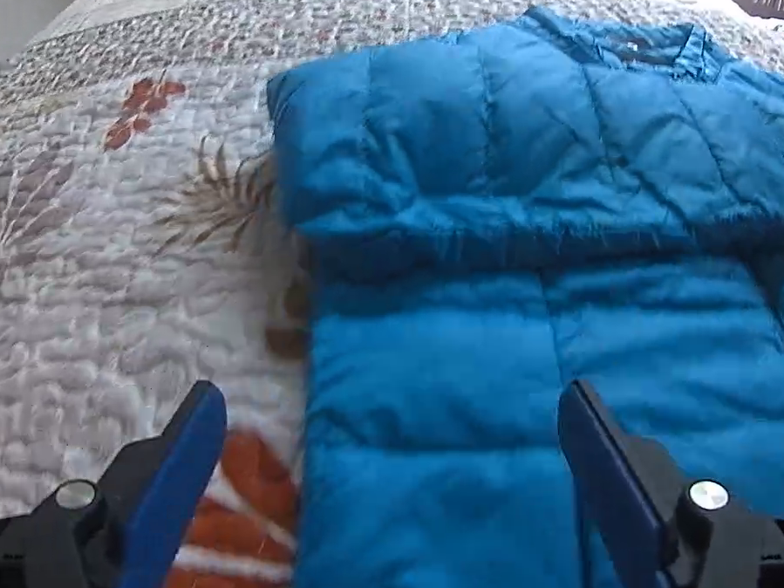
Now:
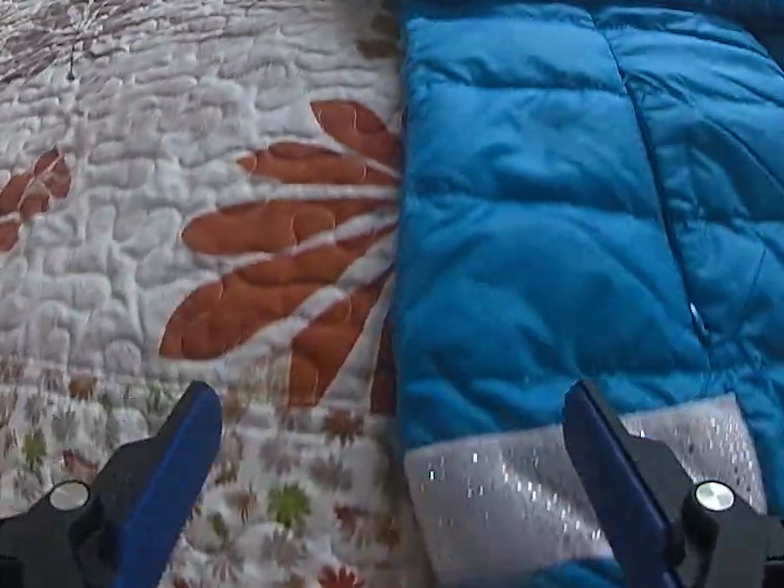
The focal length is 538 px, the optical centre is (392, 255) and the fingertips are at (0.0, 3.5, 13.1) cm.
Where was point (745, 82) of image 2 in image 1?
[721, 388]
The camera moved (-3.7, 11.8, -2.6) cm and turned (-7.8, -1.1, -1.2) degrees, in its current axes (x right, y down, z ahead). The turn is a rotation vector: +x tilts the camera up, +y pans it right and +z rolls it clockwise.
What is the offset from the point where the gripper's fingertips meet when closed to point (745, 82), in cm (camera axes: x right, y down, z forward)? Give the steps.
Match in image 1: (721, 388)
Lens distortion: too large to triangulate
Depth by eye ~ 21.6 cm
Right of the camera ~ 17.6 cm
Down from the camera ~ -8.6 cm
From the fingertips = (right, down, depth) - fingertips = (17.6, -8.6, 21.6) - (0.0, 3.5, 13.1) = (17.6, -12.1, 8.5) cm
Between the fingers? no
